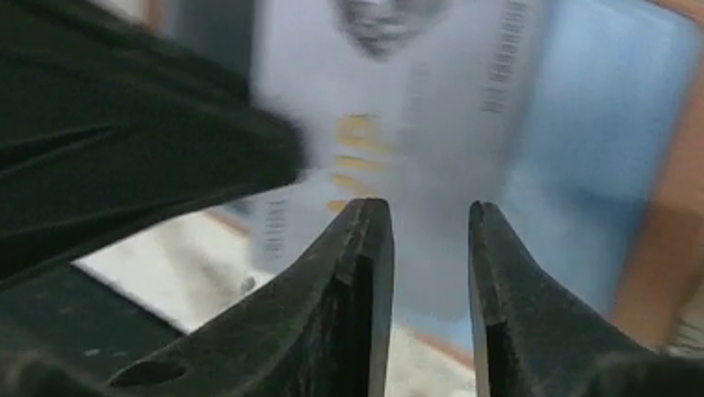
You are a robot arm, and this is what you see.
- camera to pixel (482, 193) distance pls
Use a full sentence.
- The distance between the lens and pixel (482, 193) is 175 mm.
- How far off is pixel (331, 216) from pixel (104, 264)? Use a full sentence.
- The real-world distance between pixel (104, 264) and pixel (331, 216) is approximately 140 mm.
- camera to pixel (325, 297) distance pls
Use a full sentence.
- In camera coordinates, pixel (325, 297) has a depth of 99 mm.
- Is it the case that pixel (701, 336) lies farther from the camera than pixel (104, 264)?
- nope
